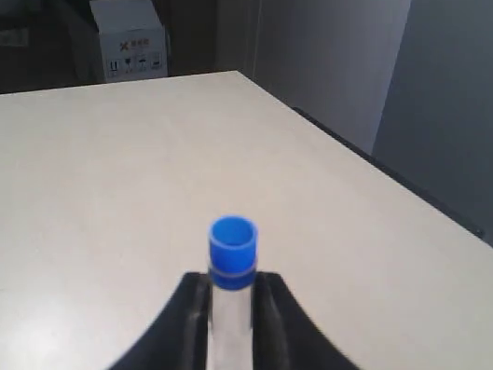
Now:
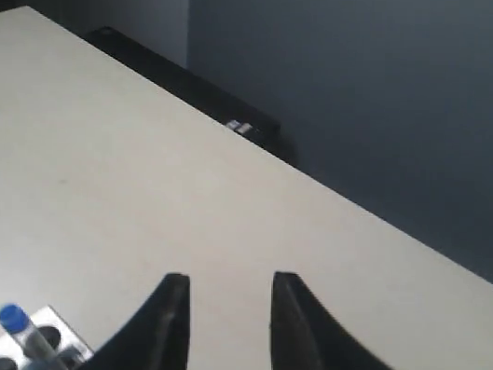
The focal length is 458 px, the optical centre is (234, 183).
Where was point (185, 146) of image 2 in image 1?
[391, 226]
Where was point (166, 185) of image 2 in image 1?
[365, 264]
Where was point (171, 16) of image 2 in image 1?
[370, 105]
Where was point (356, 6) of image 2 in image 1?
out of view
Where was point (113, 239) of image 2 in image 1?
hidden
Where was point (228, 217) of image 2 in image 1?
[447, 324]
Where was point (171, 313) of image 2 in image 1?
on the gripper
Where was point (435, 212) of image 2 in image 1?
out of view
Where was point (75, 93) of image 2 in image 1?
[275, 150]
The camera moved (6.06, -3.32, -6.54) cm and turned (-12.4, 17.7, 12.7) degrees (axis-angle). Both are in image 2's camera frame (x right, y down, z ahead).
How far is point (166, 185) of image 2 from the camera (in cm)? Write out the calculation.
In image 1: (365, 264)
Lens distortion: small
Without the rotation = (365, 264) rotated by (12.4, -17.7, -12.7) degrees = (223, 149)
Disparity in x = 223 - 166 = 57 px
Pixels from centre = 223 - 234 = -11 px
Depth = (focal length * move right - pixels from centre * move ahead) / disparity = (458 * 6.06 - (-11) * (-6.54)) / 57 = (2775.48 - 71.94) / 57 = 2703.54 / 57 = 47.4 cm
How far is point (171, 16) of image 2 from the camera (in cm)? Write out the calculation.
In image 1: (370, 105)
Lens distortion: small
Without the rotation = (370, 105) rotated by (12.4, -17.7, -12.7) degrees = (197, -11)
Disparity in y = -11 - 16 = -27 px
Pixels from centre = -11 - 183 = -194 px
Depth = (focal length * move down - pixels from centre * move ahead) / disparity = (458 * (-3.32) - (-194) * (-6.54)) / (-27) = (-1520.56 - 1268.76) / (-27) = -2789.32 / (-27) = 103.3 cm
